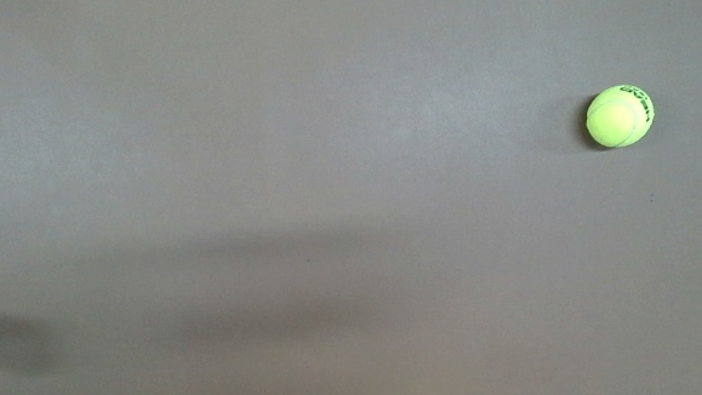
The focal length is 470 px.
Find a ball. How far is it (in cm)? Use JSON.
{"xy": [621, 114], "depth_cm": 50.2}
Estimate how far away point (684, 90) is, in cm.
54.5
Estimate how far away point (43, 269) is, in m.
0.62
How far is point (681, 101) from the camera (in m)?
0.55
